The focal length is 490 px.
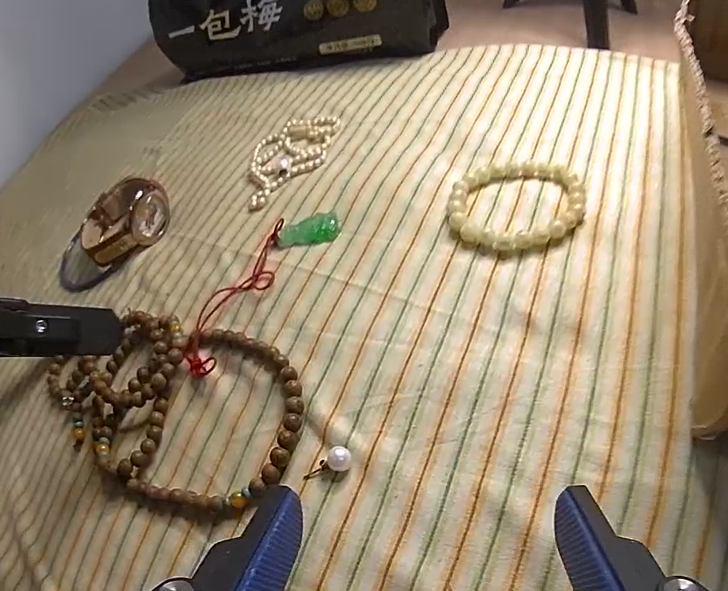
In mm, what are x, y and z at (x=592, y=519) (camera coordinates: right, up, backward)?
(46, -45, -85)

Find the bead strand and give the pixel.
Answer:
(184, 411)

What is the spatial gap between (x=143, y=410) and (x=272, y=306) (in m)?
0.073

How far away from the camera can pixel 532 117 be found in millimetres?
247

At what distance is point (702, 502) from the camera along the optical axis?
11.4 centimetres

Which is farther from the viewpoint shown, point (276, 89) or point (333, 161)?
point (276, 89)

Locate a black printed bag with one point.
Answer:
[296,12]

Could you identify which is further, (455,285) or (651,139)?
(651,139)

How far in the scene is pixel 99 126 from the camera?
405 mm

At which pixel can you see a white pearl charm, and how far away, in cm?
[340, 457], 15.5 cm

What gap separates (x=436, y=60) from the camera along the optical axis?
1.019 feet

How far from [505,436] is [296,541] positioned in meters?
0.076

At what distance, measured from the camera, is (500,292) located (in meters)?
0.180

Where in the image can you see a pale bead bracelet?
[517,209]

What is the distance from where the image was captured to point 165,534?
0.158 meters

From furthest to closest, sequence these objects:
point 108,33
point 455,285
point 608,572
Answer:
point 108,33 → point 455,285 → point 608,572

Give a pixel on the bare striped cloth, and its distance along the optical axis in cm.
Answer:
(519, 395), 15.4 cm

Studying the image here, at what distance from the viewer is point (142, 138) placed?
0.353 metres

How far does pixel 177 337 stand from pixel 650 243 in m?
0.206

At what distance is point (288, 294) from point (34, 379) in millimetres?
166

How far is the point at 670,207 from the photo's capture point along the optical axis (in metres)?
0.184

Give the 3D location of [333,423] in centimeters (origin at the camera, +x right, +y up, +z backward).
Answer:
(-1.1, -4.4, -16.6)
